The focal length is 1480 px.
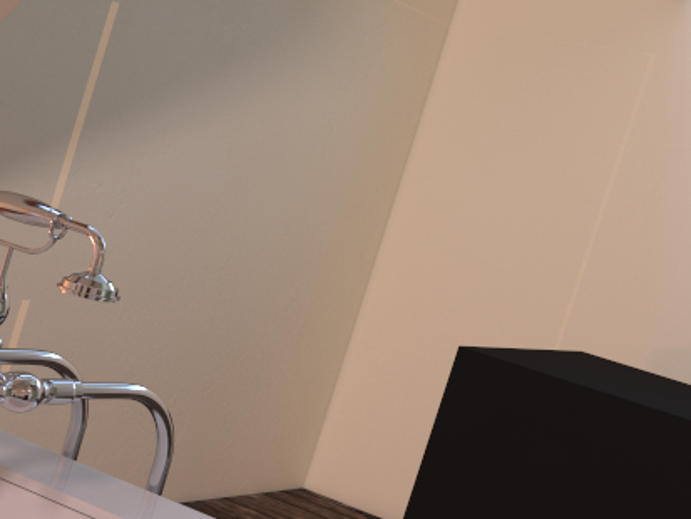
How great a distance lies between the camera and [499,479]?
3.57m

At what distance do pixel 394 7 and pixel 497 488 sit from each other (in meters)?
1.79

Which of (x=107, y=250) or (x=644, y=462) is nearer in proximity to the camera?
(x=644, y=462)

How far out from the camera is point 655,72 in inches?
182

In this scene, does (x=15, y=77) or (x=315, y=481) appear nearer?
(x=15, y=77)

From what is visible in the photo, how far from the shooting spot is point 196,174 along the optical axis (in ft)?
13.7

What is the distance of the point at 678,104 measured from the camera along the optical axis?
458 centimetres

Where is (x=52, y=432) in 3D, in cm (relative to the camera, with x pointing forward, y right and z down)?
(401, -77, 46)

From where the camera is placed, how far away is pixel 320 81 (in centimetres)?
451

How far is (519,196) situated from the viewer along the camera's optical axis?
4833 millimetres

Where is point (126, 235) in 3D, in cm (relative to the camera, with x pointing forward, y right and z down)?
(401, -57, -6)

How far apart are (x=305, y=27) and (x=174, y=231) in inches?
28.6

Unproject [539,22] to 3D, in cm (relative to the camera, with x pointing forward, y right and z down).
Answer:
(487, 64, -78)

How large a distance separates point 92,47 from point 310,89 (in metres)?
0.93

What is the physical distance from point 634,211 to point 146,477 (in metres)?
1.70

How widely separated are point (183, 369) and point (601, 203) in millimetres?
1407

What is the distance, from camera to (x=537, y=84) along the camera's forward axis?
484 centimetres

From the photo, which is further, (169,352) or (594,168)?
(594,168)

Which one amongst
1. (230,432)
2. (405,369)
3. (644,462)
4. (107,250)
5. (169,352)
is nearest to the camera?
(644,462)

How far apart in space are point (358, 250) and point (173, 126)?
112cm

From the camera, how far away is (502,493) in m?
3.57

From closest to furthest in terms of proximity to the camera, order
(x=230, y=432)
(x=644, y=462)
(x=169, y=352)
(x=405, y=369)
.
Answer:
(x=644, y=462) → (x=169, y=352) → (x=230, y=432) → (x=405, y=369)

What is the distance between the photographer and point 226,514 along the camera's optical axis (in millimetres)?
4588
